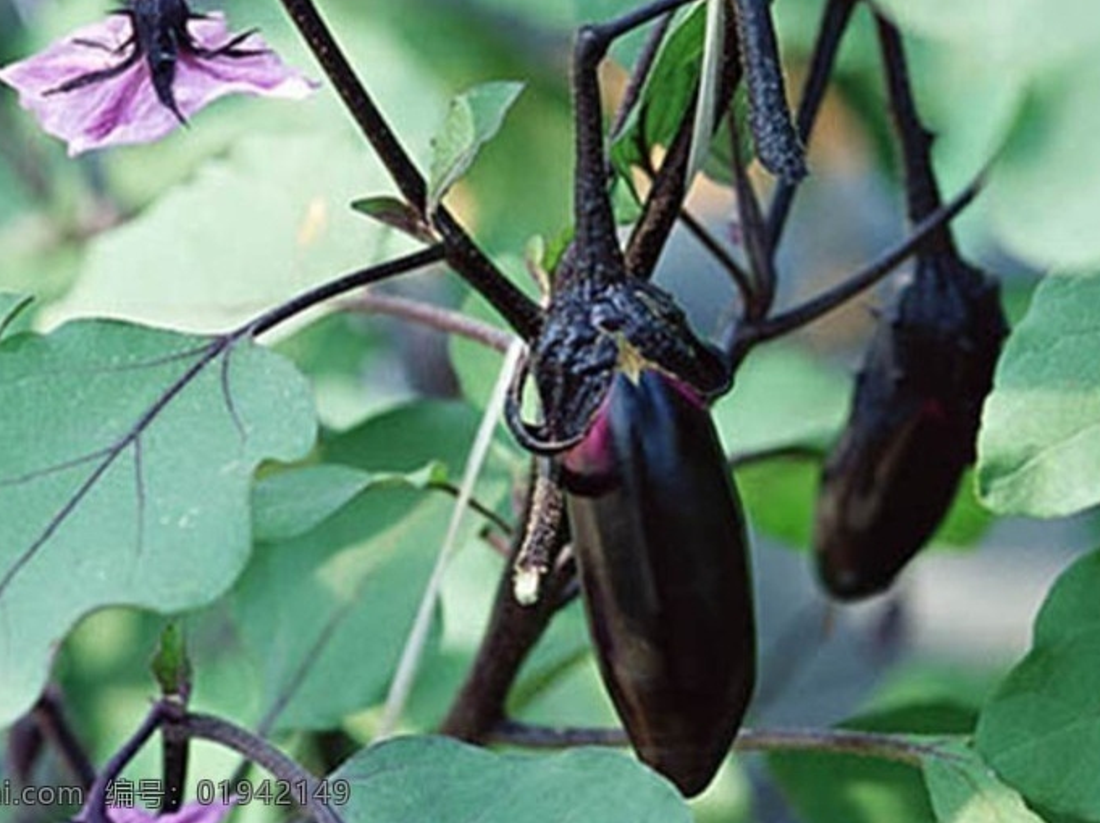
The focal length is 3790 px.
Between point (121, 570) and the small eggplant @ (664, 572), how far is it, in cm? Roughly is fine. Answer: ~8 cm
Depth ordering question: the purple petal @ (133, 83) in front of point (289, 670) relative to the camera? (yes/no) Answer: yes
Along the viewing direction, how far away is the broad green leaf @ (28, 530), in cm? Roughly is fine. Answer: ~56 cm
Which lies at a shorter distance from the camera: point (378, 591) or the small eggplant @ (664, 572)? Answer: the small eggplant @ (664, 572)
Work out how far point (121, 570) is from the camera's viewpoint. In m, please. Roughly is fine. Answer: ~0.55 m
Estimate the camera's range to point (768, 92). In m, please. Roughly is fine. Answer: ~0.54 m
